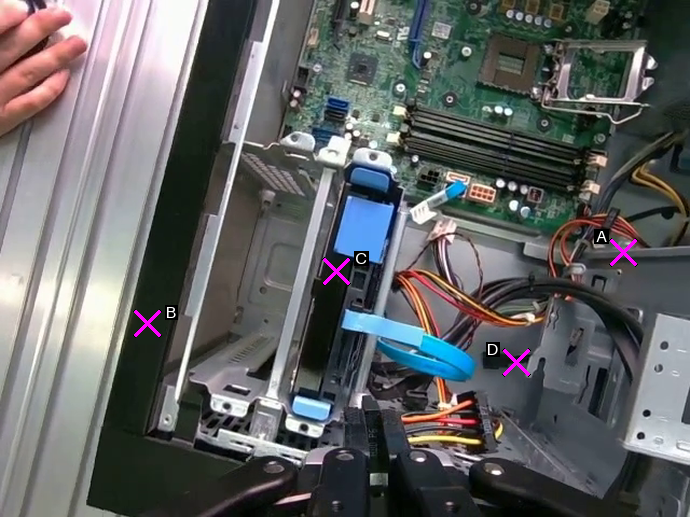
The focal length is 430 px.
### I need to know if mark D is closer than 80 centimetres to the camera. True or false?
true

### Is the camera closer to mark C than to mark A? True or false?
true

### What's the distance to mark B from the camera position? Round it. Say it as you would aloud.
eighteen centimetres

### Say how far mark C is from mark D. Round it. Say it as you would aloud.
twenty-one centimetres

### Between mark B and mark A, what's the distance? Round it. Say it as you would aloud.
twenty-seven centimetres

